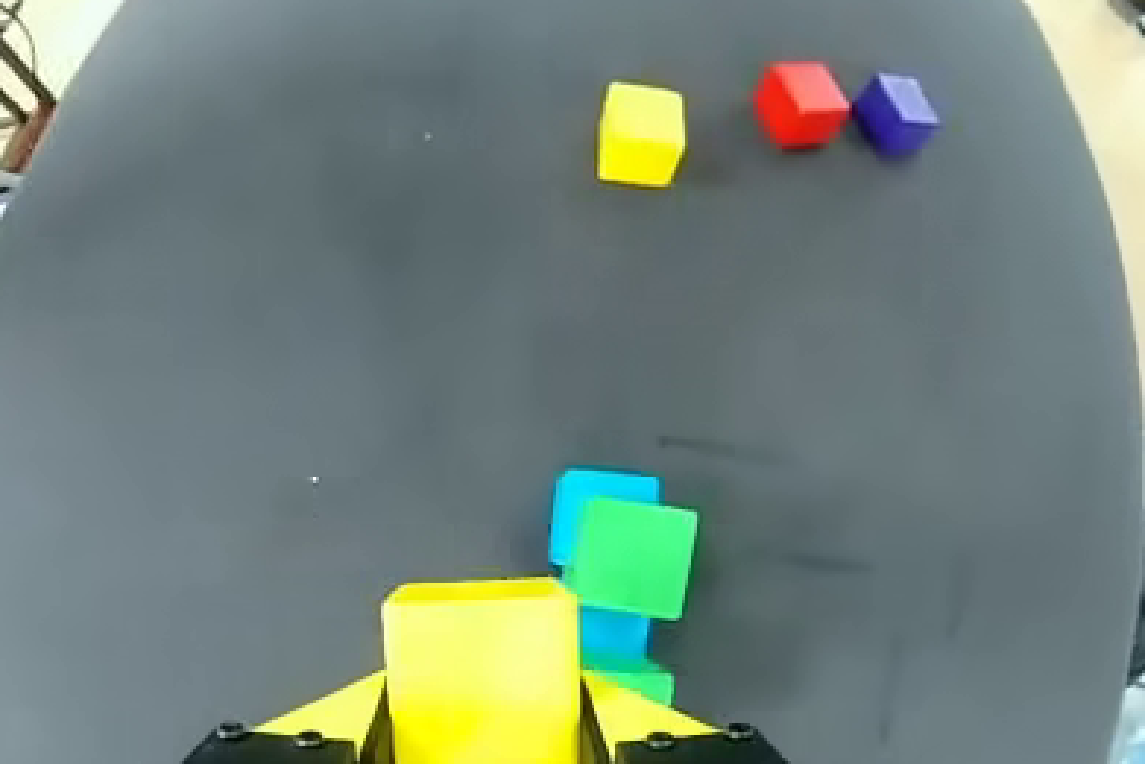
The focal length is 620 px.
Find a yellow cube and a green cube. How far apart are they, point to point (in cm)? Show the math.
Yellow cube: at (642, 118), depth ≈ 20.9 cm
Green cube: at (636, 548), depth ≈ 15.8 cm
Difference in the image plane ≈ 15.5 cm
Depth difference = 20.9 − 15.8 = 5.1 cm
Straight-line distance = √(difference in the image plane² + depth difference²) = √(15.5² + 5.1²) = 16.3 cm
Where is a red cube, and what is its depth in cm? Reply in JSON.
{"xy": [803, 109], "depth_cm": 21.4}
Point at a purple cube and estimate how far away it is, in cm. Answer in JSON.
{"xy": [894, 112], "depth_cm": 21.9}
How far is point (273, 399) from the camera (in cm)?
22.2
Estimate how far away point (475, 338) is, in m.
0.227
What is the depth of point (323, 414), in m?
0.222
